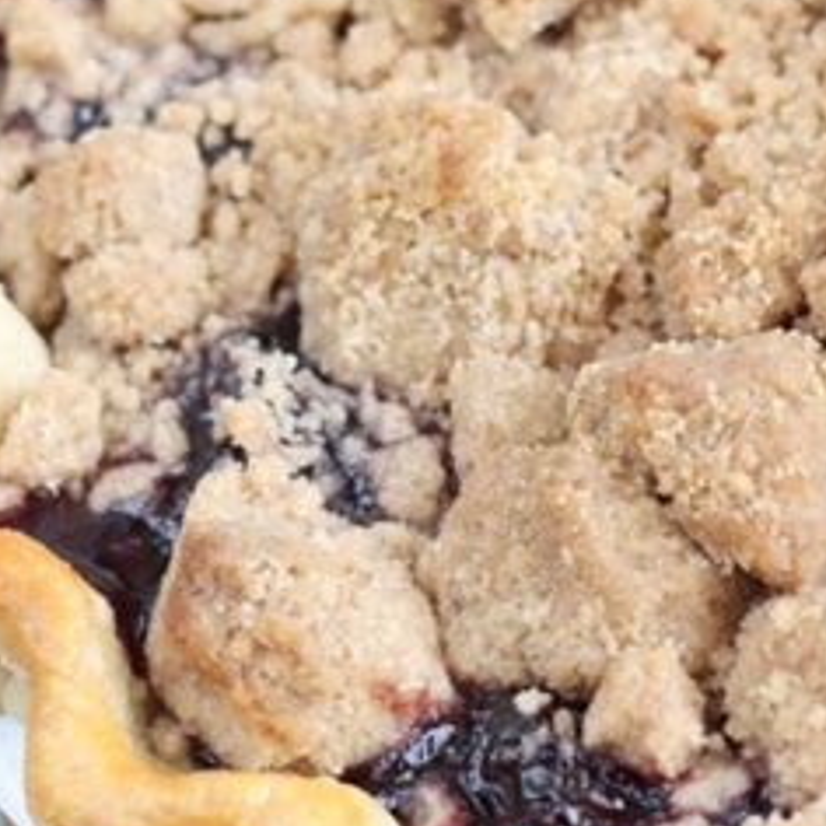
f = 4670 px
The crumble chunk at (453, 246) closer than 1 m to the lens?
yes

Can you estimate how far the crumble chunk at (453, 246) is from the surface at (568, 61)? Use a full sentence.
The Euclidean distance from the surface at (568, 61) to the crumble chunk at (453, 246) measures 0.025 m.

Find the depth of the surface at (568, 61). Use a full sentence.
As far as I can tell, the surface at (568, 61) is 0.428 m from the camera.

